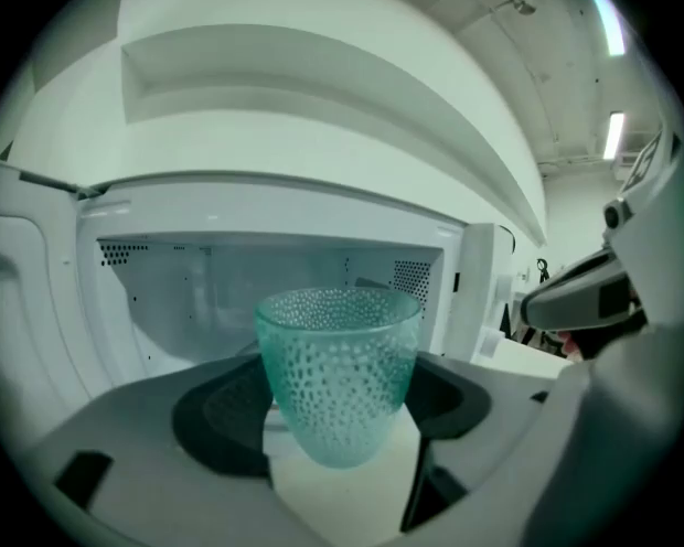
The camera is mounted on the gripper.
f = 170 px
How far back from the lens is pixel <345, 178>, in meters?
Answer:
about 0.40 meters
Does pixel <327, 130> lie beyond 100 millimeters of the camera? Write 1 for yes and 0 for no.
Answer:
1
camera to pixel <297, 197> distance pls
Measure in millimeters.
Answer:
about 90 millimeters
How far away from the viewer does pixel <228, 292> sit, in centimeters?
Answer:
about 30 centimeters
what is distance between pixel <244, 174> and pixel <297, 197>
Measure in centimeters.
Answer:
about 3 centimeters
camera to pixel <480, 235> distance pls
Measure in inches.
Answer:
about 6 inches
